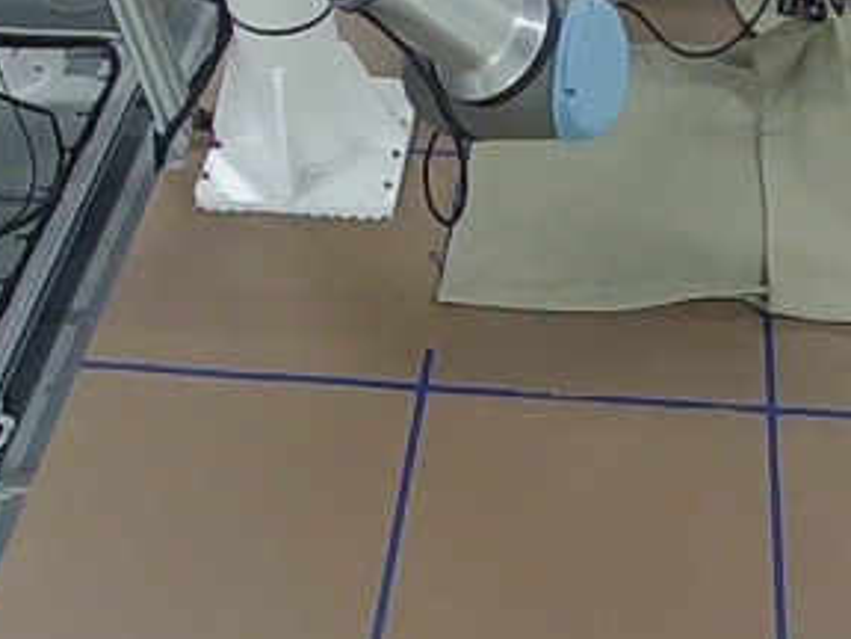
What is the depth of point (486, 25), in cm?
82.7
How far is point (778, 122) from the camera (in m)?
1.494
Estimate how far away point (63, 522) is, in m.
1.148
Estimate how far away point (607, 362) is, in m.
1.272
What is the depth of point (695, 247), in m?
1.378
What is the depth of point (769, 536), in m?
1.141
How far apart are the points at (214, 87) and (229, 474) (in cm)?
53.8
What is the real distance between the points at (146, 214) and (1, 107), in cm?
150.1
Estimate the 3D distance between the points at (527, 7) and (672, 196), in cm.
60.0
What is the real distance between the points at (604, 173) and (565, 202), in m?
0.082
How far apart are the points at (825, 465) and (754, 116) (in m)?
0.568
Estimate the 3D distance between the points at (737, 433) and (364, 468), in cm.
41.3
